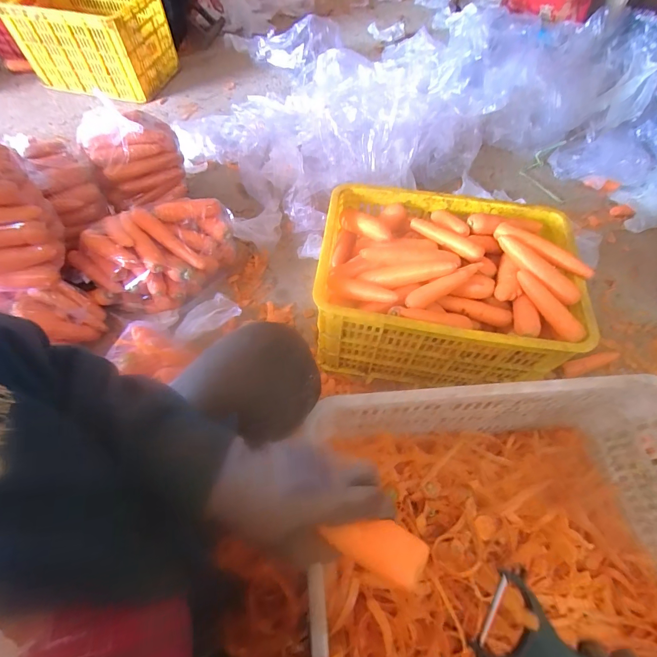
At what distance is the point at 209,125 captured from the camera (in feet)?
4.80

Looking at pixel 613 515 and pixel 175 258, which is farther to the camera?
pixel 175 258

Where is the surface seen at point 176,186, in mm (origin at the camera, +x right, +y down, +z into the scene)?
(-488, -456, 1161)

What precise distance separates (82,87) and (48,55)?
0.19m

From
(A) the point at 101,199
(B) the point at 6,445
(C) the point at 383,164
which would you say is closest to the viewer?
(B) the point at 6,445

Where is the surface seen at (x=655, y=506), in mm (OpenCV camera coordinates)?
(601, 327, 664)

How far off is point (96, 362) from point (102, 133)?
1.01 m

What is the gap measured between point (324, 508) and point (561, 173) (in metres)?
1.63

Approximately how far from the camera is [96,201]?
39.68 inches

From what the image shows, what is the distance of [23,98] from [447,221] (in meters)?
2.25

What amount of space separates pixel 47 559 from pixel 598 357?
4.045 feet

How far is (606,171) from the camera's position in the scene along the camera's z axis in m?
1.35

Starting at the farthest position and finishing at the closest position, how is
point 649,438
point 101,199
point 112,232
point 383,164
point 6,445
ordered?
point 383,164
point 101,199
point 112,232
point 649,438
point 6,445

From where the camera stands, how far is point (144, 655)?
0.22 meters

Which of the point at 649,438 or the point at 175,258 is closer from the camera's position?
the point at 649,438

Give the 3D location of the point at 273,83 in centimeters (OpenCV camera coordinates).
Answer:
(-26.1, -115.9, 170.5)

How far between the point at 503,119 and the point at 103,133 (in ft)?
4.59

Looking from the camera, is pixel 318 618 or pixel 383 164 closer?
pixel 318 618

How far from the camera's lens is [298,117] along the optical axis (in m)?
1.29

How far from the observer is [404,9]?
2.16m

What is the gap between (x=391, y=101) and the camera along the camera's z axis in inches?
43.75

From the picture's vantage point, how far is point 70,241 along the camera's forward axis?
100.6 cm

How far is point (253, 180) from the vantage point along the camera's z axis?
130.3 centimetres
